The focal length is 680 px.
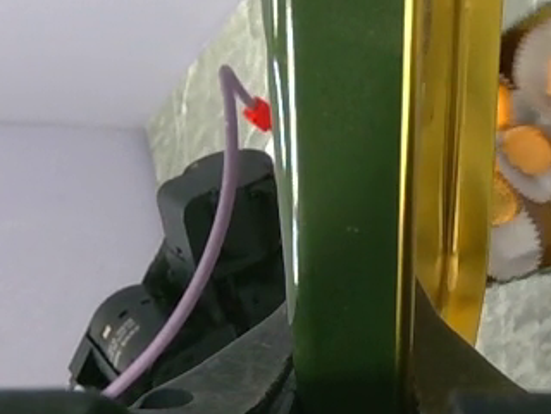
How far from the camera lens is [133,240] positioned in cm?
108.0

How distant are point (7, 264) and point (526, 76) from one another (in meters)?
0.770

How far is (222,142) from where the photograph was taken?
0.936m

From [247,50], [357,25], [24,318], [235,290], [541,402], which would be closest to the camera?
[541,402]

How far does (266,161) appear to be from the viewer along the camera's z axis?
0.405m

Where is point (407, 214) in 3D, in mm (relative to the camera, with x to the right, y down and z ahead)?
(14, 1, 72)

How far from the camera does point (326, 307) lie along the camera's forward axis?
0.078 meters

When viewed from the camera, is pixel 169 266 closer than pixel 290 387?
No

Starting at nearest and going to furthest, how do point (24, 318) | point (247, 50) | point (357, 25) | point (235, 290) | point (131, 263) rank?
point (357, 25), point (235, 290), point (247, 50), point (24, 318), point (131, 263)

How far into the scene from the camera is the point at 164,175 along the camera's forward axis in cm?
109.3

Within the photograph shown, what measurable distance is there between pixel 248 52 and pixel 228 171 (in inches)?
19.67

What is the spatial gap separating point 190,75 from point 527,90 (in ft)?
2.091

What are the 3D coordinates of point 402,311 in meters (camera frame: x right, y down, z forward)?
(0.015, 0.012, 0.077)

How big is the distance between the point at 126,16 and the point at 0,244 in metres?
0.363

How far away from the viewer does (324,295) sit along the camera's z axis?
77 mm

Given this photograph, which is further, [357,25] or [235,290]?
[235,290]

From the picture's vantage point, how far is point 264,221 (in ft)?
1.325

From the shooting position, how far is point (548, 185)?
0.436 m

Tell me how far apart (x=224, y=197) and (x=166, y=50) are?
60.9cm

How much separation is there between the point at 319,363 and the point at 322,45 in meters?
0.037

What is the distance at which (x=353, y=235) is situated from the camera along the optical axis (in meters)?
0.073

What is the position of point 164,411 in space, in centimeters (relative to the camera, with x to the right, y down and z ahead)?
(-1.1, 2.1, 7.4)

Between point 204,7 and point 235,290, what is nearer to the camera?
point 235,290
